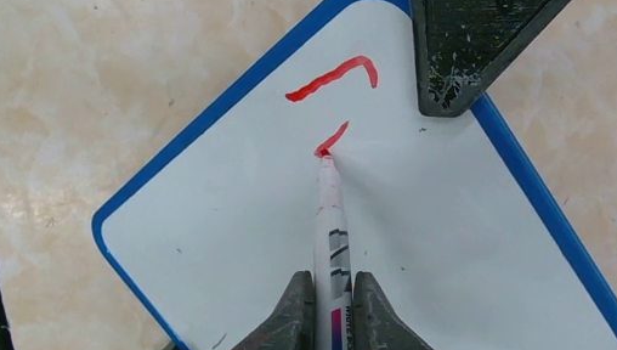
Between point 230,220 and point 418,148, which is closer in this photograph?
point 418,148

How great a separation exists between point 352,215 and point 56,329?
19.7cm

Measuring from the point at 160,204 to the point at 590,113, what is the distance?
307 mm

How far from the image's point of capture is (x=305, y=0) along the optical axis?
13.15 inches

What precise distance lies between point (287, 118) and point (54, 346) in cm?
20.2

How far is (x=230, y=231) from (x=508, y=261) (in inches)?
4.65

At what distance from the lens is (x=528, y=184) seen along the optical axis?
155 millimetres

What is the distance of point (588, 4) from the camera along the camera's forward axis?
37.6cm

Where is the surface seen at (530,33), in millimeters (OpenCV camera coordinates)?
(57, -36, 132)

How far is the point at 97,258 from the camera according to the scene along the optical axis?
0.30 metres

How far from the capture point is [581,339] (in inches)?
6.57

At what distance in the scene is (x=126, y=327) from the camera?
30.2 cm

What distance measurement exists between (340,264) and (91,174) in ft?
0.69

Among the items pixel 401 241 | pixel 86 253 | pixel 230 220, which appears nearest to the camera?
pixel 401 241

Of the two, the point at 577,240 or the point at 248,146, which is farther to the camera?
the point at 248,146

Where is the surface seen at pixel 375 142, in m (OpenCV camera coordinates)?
(0.023, -0.011, 0.179)

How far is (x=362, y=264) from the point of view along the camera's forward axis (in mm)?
202

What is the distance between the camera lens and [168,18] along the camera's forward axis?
31.8 centimetres

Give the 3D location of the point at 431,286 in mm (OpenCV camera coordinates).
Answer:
(46, 41, 190)

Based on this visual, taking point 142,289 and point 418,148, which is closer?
point 418,148

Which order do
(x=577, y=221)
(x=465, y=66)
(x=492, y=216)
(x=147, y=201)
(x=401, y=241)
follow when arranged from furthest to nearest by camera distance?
(x=577, y=221), (x=147, y=201), (x=401, y=241), (x=492, y=216), (x=465, y=66)

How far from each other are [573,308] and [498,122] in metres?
0.07

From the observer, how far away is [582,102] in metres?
0.37
